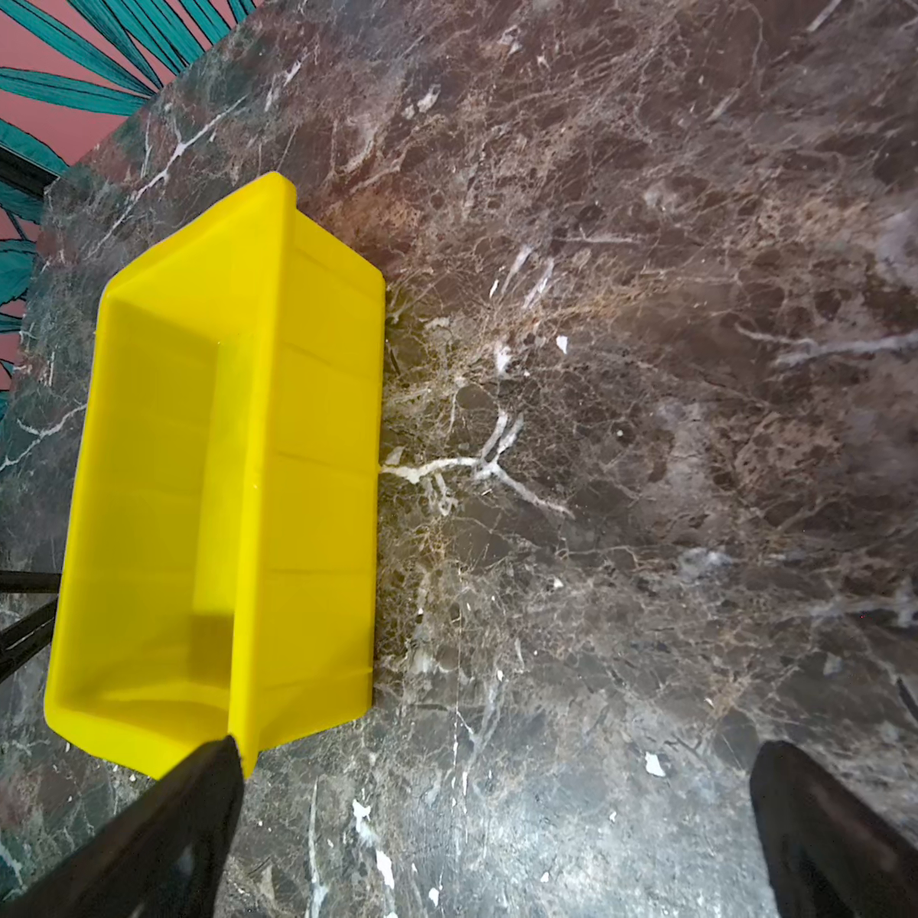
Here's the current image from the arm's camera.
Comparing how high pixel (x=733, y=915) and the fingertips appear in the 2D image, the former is lower.
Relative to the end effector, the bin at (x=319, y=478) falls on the left.
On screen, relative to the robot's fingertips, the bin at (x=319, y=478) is higher.
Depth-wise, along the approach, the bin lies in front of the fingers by 13.8 cm.
